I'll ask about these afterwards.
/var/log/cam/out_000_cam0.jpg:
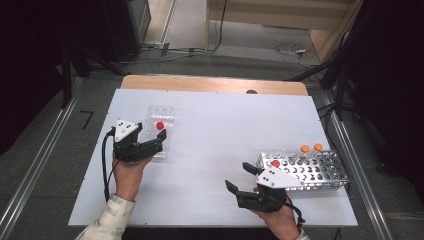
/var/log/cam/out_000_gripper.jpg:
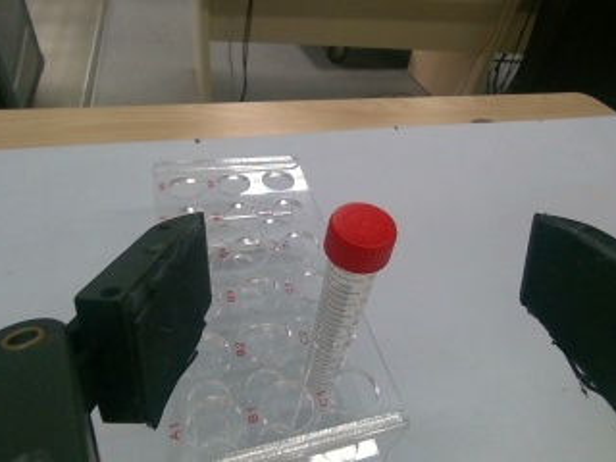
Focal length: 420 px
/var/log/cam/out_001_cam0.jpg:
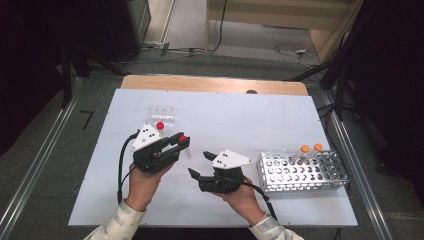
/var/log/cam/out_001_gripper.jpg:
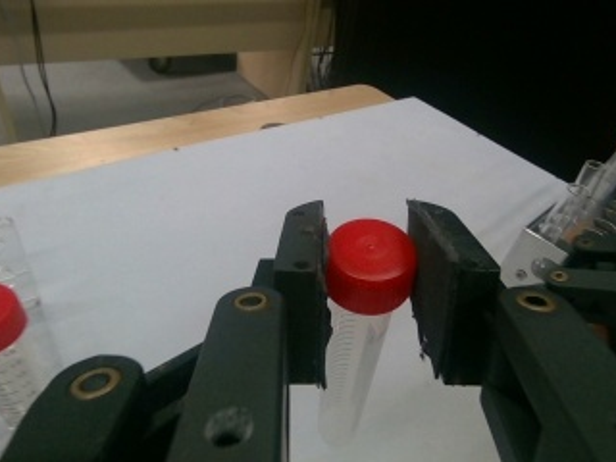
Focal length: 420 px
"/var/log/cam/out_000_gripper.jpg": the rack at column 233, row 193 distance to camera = 0.22 metres.
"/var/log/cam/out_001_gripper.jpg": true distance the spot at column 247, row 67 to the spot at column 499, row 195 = 2.05 metres.
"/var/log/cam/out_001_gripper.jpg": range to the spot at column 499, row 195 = 0.47 metres.
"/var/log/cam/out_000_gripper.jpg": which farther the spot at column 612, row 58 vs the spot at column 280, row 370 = The spot at column 612, row 58.
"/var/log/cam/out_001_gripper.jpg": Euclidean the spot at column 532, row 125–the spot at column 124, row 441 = 1.13 metres.
